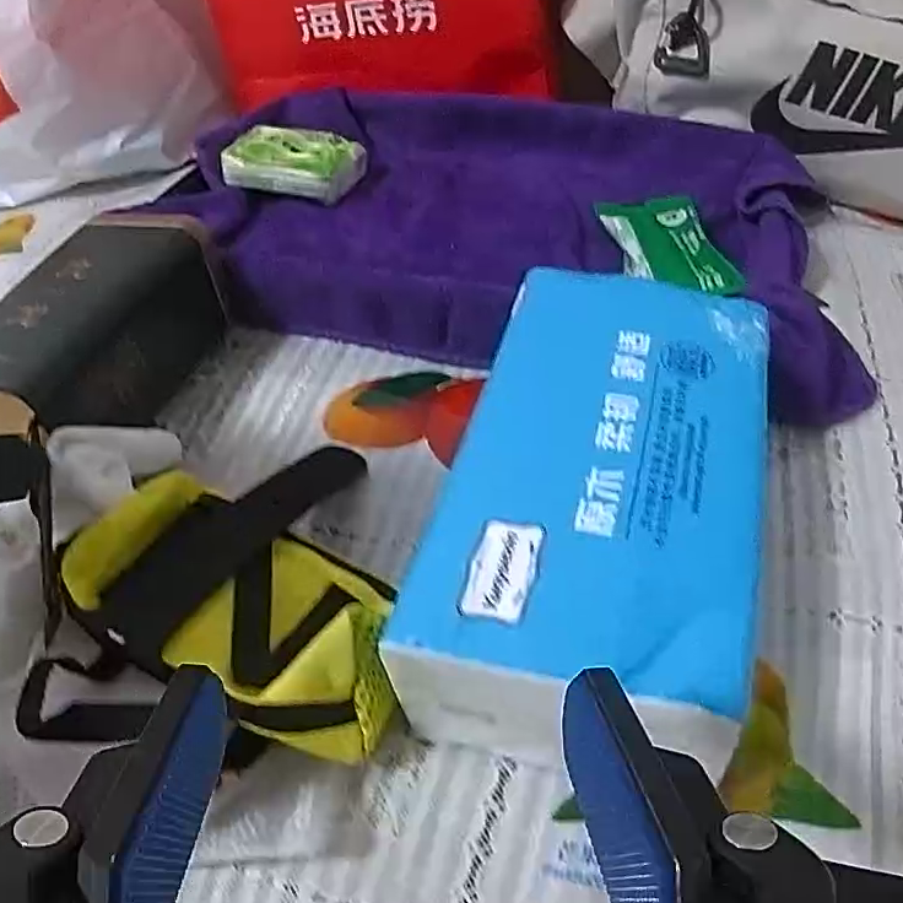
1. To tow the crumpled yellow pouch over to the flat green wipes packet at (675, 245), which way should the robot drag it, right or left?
right
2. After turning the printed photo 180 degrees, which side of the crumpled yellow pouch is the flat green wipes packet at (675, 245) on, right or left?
left
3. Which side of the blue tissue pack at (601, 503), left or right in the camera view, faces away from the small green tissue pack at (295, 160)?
right
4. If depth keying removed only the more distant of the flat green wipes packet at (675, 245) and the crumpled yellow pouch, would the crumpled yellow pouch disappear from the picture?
no
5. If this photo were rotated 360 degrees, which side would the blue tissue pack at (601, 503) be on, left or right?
right
